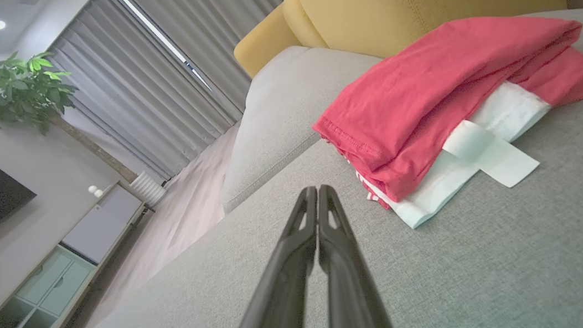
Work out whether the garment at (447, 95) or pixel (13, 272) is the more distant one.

pixel (13, 272)

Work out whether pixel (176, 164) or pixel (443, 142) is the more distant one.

pixel (176, 164)

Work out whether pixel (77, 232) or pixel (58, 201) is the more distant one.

pixel (58, 201)

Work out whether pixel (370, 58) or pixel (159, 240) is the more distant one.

pixel (159, 240)

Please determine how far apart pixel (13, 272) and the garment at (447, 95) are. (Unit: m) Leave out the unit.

2.89

